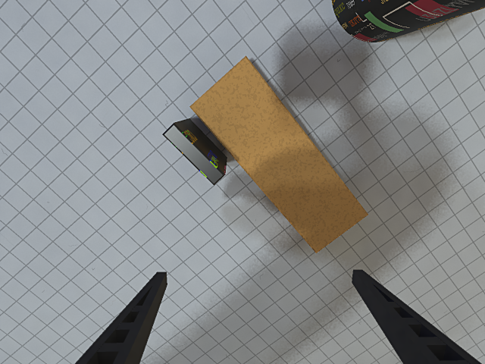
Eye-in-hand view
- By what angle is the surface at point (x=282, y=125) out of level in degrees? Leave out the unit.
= 0
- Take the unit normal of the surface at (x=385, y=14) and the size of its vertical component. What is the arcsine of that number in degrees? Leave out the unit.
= 3
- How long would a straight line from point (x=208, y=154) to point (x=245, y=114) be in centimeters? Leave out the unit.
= 3.6
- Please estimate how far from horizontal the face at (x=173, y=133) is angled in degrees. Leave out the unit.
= 1
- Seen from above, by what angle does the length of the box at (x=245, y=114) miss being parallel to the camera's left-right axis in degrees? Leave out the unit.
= 50
